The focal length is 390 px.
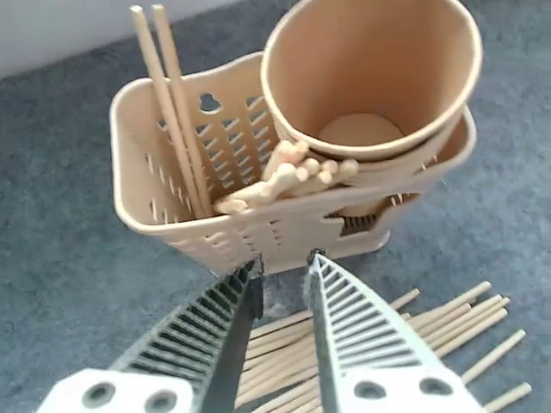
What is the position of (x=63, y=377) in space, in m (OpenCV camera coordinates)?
(-0.156, 0.126, 0.286)

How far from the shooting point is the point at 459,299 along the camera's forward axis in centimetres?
27.5

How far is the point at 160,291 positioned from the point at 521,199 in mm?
289

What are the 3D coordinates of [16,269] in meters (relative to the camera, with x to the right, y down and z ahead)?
(-0.211, 0.052, 0.318)

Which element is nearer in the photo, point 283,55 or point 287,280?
point 283,55

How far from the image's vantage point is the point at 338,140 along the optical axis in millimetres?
203

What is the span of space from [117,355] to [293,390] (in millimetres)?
132

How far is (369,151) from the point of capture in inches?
5.08

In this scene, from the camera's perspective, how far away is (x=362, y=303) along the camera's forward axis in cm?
10.3

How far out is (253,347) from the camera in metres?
0.278

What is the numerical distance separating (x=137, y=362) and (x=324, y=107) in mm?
152

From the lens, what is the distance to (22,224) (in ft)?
1.089

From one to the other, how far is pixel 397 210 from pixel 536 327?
155mm

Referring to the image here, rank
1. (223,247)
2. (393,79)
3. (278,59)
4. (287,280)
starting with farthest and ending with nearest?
1. (287,280)
2. (223,247)
3. (393,79)
4. (278,59)

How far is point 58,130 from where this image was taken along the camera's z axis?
1.187 feet

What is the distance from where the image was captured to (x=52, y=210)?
33.4 cm

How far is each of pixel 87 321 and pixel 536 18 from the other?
47.5 centimetres

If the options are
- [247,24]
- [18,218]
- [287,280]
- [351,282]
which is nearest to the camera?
[351,282]

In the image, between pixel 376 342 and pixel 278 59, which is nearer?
pixel 376 342

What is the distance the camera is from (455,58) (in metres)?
0.144

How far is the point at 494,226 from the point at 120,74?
357 mm

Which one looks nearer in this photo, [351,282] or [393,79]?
[351,282]

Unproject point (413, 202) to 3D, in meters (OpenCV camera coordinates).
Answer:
(0.072, -0.002, 0.201)
